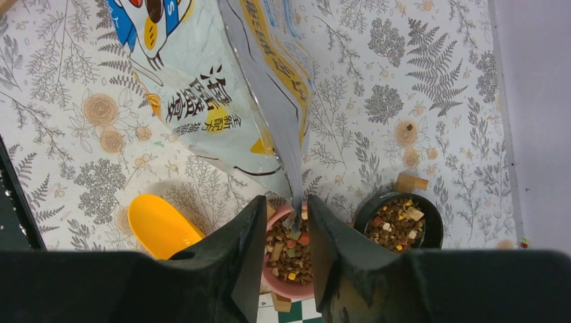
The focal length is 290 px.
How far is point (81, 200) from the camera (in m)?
0.370
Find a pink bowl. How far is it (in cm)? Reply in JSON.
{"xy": [292, 291], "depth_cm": 39.4}
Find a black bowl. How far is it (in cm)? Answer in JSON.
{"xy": [431, 241], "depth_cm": 43.5}
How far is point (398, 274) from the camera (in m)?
0.036
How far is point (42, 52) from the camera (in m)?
0.343
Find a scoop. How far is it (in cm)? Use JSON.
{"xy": [165, 233], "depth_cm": 37.4}
